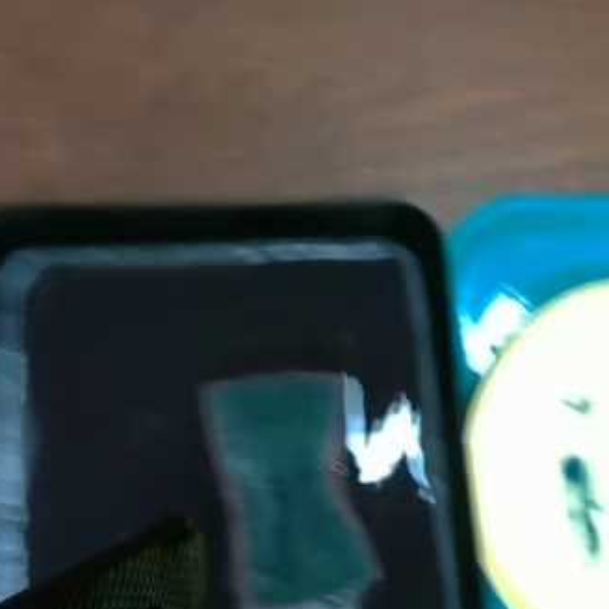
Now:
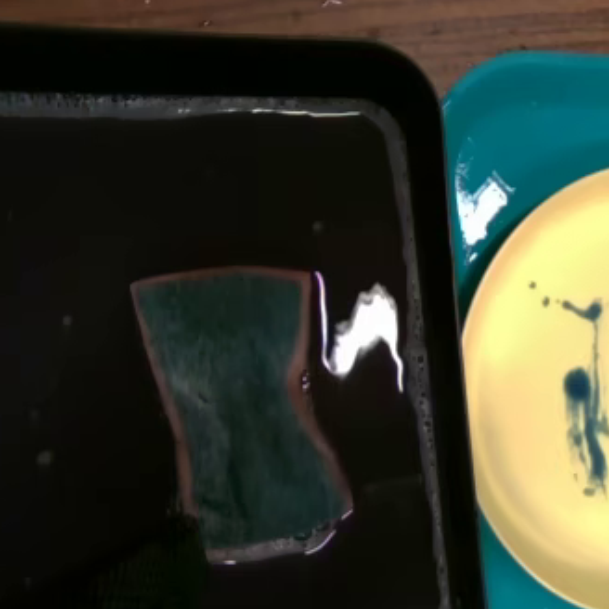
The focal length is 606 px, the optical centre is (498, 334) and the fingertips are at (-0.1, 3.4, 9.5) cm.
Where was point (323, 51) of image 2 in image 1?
[360, 210]
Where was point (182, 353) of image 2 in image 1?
[244, 440]
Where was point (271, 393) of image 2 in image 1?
[313, 474]
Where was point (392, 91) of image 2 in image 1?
[410, 235]
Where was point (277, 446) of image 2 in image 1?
[317, 519]
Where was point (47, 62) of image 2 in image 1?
[161, 228]
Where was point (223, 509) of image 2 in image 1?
[273, 573]
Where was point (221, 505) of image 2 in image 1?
[271, 569]
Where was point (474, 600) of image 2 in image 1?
out of view
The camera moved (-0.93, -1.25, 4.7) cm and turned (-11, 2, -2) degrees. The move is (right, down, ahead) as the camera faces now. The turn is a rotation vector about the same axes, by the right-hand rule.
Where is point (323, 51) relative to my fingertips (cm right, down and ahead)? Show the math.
Match in image 1: (360, 210)
Lens distortion: small, but the shift is too small to rely on once the turn is undone
Depth by eye ≈ 19.0 cm
Right of the camera = (x − centre x) × depth ÷ focal length = (323 − 498) × 19.0 ÷ 606 = -5.5 cm
Down from the camera = (y − centre y) × depth ÷ focal length = (51 − 334) × 19.0 ÷ 606 = -8.9 cm
From the fingertips = (right, down, depth) − fingertips = (-5.5, -8.9, 19.0) − (-0.1, 3.4, 9.5) = (-5.4, -12.3, 9.5) cm
Between the fingers? no
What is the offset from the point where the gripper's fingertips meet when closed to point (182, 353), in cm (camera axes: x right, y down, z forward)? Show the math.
Match in image 1: (244, 440)
Lens distortion: small
Without the rotation = (244, 440) rotated by (11, -2, 2) degrees = (221, 314)
Parallax in x = 221 − 182 = 39 px
Pixels from centre = 221 − 498 = -277 px
Depth = (focal length × move right − pixels from centre × move ahead) ÷ parallax = (606 × (-0.93) − (-277) × 4.7) ÷ 39 = (-563.58 − (-1301.9)) ÷ 39 = 738.32 ÷ 39 = 18.9 cm
Right of the camera = (x − centre x) × depth ÷ focal length = (182 − 498) × 18.9 ÷ 606 = -9.9 cm
Down from the camera = (y − centre y) × depth ÷ focal length = (353 − 334) × 18.9 ÷ 606 = 0.6 cm
From the fingertips = (right, down, depth) − fingertips = (-9.9, 0.6, 18.9) − (-0.1, 3.4, 9.5) = (-9.8, -2.8, 9.4) cm
Between the fingers? no
